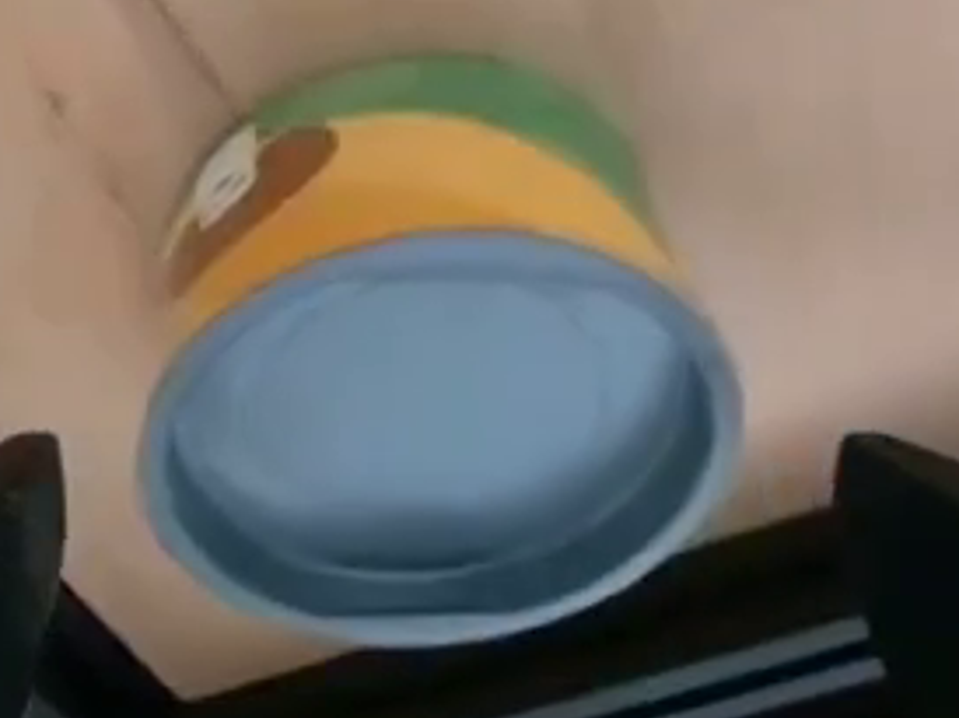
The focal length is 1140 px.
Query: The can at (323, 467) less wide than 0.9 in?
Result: nope
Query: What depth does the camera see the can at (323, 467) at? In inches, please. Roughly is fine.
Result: 5 in
